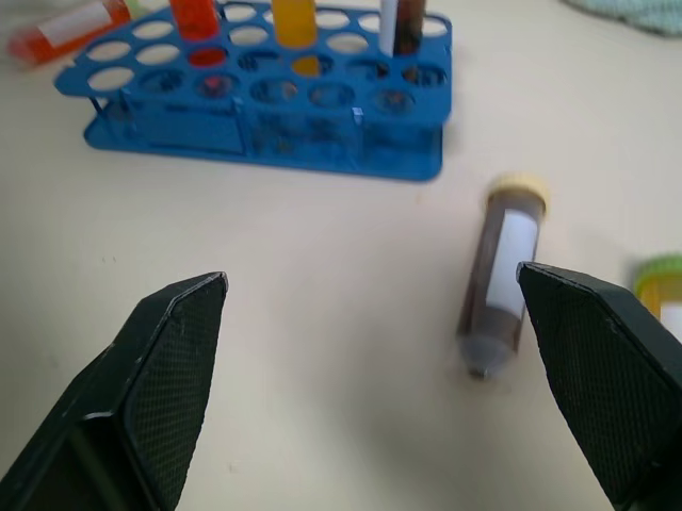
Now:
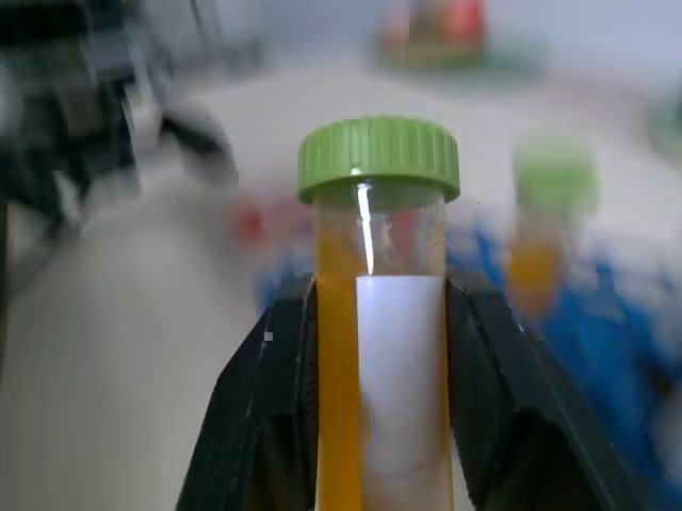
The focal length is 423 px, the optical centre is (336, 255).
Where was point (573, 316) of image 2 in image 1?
[327, 77]
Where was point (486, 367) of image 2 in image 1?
on the gripper
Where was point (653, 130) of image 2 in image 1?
out of view
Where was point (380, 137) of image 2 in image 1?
moved
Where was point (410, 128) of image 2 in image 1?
moved
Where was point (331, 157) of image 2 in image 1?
moved
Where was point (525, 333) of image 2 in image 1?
on the gripper
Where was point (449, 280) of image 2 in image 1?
on the gripper
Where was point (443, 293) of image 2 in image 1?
on the gripper
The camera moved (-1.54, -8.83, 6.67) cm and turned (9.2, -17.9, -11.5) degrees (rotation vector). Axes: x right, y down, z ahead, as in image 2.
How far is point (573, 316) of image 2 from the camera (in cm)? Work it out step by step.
In image 1: (327, 77)
Lens distortion: small
With the camera's turn undone = (327, 77) rotated by (-9.2, 17.9, 11.5) degrees = (489, 160)
Shift in y = 160 − 316 = -156 px
Pixels from centre = 160 − 255 = -95 px
Depth = (focal length × move down − pixels from centre × move ahead) / shift = (423 × (-8.83) − (-95) × 6.67) / (-156) = (-3735.09 − (-633.65)) / (-156) = -3101.44 / (-156) = 19.9 cm
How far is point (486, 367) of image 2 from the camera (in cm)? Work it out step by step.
In image 1: it moves with the camera, so can't triangulate
Depth by eye ≈ 6.5 cm
